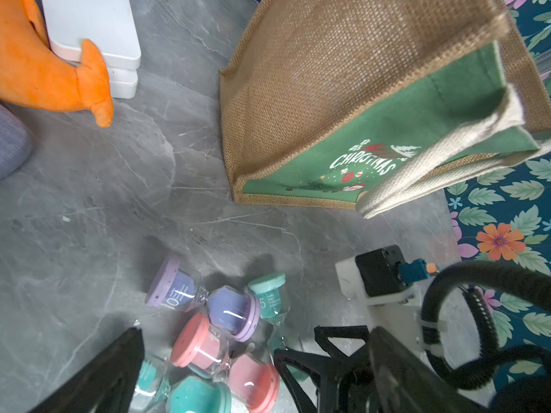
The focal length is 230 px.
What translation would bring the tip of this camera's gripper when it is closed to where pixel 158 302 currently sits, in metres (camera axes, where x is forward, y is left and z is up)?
(0.087, 0.090, -0.022)

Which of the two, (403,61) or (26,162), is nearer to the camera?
(403,61)

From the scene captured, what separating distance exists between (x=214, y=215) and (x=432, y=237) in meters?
0.545

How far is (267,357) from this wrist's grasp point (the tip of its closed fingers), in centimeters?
19.6

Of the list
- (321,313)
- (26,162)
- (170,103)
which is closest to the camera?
(26,162)

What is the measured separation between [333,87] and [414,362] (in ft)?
0.499

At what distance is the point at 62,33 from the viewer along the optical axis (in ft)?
0.561

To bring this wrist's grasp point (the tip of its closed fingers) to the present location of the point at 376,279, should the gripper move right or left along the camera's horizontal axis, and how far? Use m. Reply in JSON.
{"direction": "right", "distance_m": 0.080}

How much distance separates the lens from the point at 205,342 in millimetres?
194

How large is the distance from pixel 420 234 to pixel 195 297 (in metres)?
0.521

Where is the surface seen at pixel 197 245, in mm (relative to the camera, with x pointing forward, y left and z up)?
(245, 86, -40)

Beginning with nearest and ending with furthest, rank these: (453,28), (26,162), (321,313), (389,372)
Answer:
(389,372)
(453,28)
(26,162)
(321,313)

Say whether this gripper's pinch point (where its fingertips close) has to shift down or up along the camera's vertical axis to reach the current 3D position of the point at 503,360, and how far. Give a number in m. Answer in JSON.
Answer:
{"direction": "down", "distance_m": 0.027}

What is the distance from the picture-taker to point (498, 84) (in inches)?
5.06

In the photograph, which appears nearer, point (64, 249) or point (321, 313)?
point (64, 249)

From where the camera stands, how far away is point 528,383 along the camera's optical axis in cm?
9.0

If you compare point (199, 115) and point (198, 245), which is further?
point (199, 115)

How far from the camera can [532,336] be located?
1.895 feet

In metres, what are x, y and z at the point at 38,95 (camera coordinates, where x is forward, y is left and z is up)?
(0.164, 0.181, 0.079)

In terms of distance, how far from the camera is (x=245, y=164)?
0.260m

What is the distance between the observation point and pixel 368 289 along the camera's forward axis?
0.179 meters

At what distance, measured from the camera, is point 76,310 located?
0.175 meters

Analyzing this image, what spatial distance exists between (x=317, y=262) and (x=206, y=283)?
166mm

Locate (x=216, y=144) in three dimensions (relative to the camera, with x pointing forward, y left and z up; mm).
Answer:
(290, 76, 74)

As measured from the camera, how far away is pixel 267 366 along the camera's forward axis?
0.228 metres

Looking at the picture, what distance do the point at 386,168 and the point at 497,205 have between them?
57.4 centimetres

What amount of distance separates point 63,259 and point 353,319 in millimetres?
360
